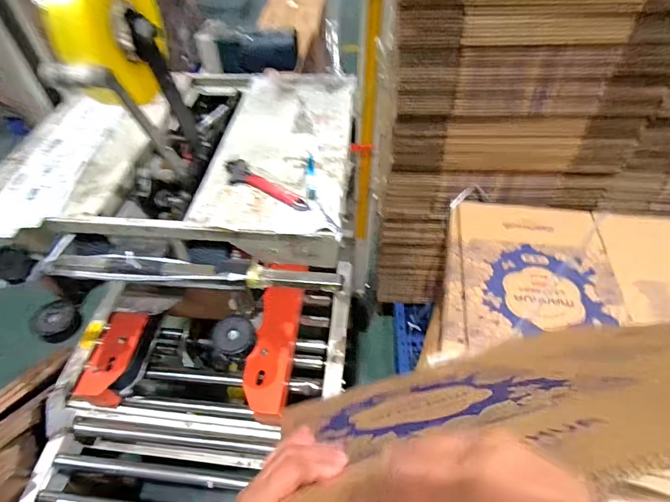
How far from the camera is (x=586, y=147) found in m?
0.987

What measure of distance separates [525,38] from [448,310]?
0.580m

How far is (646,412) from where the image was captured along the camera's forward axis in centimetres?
28.1

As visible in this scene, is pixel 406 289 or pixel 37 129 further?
pixel 406 289

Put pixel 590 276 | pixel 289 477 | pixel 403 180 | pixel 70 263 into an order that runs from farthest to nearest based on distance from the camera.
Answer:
pixel 403 180, pixel 590 276, pixel 70 263, pixel 289 477

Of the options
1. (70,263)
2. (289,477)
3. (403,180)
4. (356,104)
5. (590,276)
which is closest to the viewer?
(289,477)

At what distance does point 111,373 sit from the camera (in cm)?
87.6

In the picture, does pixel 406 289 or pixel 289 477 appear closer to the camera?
pixel 289 477

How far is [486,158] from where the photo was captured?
1035 mm

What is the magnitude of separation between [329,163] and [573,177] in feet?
2.276

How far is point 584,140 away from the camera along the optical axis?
3.202 ft

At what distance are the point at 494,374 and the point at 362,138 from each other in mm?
550

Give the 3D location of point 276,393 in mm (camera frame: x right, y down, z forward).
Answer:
(-127, 309, 837)

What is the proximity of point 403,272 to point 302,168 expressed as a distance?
75.1 cm

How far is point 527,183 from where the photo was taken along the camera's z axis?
1.068 meters

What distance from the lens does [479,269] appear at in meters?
0.941

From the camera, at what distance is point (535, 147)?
0.999 meters

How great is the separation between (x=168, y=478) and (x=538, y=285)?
110.6cm

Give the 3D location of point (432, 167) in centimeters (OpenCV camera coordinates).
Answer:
(25.5, -21.9, 106.0)

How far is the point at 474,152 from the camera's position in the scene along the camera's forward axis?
1.027 metres

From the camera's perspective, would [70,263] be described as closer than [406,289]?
Yes

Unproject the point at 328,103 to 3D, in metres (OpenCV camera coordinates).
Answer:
(-0.016, -0.326, 0.892)
